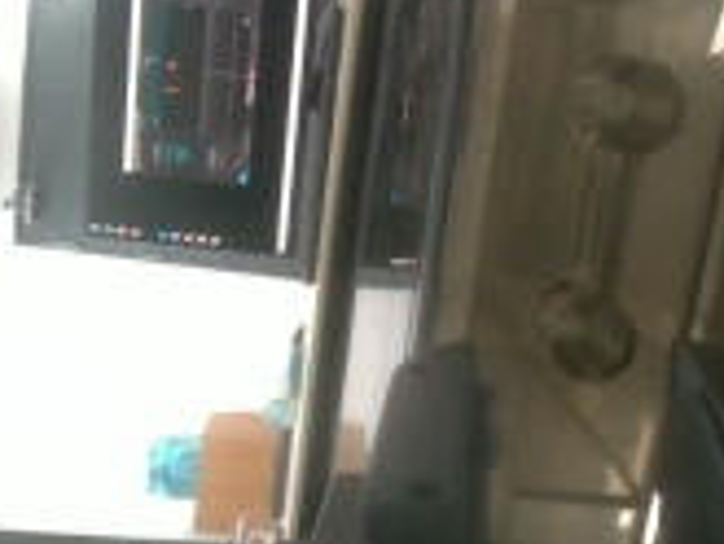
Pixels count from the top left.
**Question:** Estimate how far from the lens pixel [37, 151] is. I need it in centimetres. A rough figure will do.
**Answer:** 425

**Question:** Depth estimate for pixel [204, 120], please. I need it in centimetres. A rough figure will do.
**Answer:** 172

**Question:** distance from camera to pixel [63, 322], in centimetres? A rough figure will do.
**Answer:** 419

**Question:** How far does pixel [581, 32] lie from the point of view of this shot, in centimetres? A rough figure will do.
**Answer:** 9

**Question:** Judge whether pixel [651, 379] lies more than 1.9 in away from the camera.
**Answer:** Yes

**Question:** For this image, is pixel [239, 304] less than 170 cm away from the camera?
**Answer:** No

